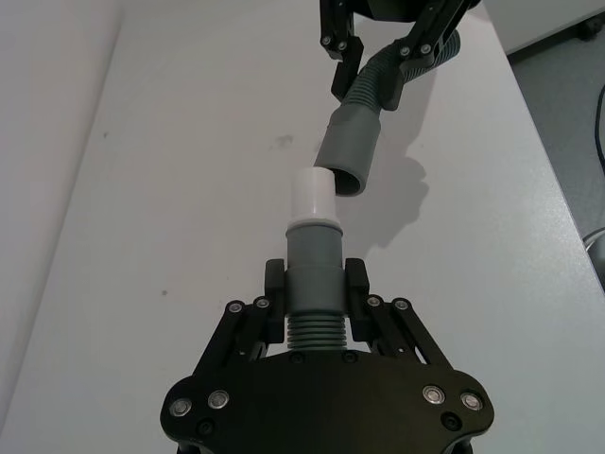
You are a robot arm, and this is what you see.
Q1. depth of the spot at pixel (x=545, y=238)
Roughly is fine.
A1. It's about 29 centimetres away.

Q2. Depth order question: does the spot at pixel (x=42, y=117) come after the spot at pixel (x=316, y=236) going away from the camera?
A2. yes

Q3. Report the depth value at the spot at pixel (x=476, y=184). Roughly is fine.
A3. It's 33 centimetres away.

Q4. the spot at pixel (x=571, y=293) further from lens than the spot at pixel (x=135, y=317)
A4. no

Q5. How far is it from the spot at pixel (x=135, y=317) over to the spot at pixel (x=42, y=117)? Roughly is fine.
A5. Around 33 centimetres.

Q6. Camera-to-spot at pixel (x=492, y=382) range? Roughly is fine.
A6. It's roughly 25 centimetres from the lens.

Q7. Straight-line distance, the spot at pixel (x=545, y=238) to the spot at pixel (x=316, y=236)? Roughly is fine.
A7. Just about 22 centimetres.

